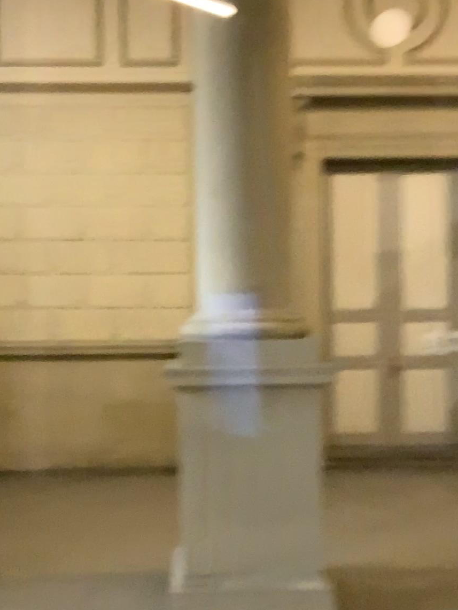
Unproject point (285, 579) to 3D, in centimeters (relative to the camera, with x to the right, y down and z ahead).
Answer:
(29, 141, 436)

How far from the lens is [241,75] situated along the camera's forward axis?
4.56m

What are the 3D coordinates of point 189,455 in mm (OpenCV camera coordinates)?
(-203, 773, 4396)

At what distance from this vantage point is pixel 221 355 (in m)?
4.38

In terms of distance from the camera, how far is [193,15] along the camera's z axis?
14.9ft

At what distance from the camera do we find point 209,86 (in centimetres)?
455

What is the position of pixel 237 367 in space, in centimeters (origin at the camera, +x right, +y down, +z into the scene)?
(4, 32, 438)

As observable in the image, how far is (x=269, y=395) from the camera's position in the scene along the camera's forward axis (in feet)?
14.4

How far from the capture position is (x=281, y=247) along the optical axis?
4577 millimetres

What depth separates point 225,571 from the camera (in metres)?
4.37

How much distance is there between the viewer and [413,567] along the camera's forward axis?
486 cm

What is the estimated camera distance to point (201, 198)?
15.0 feet
